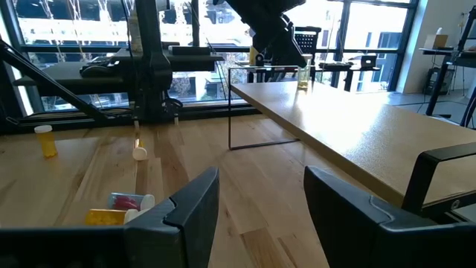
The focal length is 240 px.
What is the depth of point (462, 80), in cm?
394.3
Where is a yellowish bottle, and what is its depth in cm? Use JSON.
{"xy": [43, 130], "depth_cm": 47.0}
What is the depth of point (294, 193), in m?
0.400
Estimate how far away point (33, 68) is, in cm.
54.7
